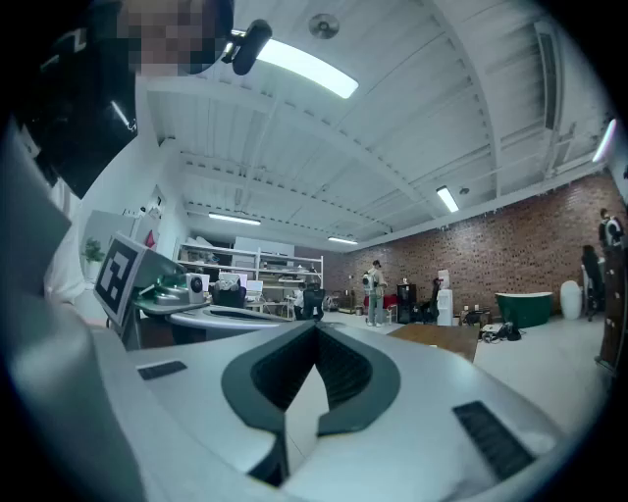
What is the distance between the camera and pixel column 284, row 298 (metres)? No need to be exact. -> 3.8
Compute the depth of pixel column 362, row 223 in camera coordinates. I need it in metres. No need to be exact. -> 3.7
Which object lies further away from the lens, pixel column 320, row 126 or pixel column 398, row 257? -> pixel column 398, row 257
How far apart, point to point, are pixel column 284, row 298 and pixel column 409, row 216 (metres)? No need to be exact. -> 4.0
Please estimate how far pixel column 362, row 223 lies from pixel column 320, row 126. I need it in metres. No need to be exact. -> 2.7
